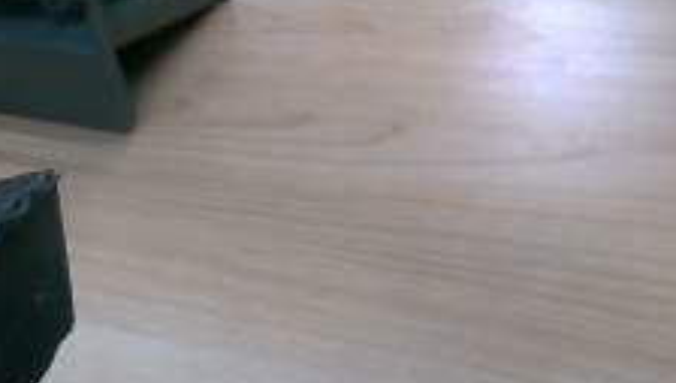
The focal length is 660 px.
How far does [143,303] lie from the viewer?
0.19 metres

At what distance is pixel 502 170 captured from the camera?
21.7cm

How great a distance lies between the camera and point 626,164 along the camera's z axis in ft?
0.70

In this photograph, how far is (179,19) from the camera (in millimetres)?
289

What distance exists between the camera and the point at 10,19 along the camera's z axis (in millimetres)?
223

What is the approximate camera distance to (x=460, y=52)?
0.26 metres

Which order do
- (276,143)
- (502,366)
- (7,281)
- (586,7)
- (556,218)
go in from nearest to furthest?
(7,281)
(502,366)
(556,218)
(276,143)
(586,7)

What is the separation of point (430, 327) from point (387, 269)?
22mm

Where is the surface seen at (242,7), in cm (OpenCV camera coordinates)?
(-4.3, -8.4, 29.2)

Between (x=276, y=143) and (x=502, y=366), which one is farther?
(x=276, y=143)

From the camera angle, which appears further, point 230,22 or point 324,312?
point 230,22

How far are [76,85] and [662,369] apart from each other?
201mm

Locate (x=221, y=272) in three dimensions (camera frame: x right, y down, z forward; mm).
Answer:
(-35, 24, 198)

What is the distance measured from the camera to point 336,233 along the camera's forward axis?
204mm

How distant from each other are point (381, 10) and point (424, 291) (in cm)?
14.2

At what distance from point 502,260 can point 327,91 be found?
0.10m

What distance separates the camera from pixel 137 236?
21.0 cm

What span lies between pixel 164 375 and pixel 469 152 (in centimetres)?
11.9

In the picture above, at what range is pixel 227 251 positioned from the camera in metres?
0.20

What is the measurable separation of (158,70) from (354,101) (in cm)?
8.4

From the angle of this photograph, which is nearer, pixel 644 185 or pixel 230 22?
pixel 644 185

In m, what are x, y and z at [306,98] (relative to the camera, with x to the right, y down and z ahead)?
(-0.012, -0.036, 0.247)

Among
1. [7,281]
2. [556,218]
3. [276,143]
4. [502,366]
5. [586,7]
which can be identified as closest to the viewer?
[7,281]
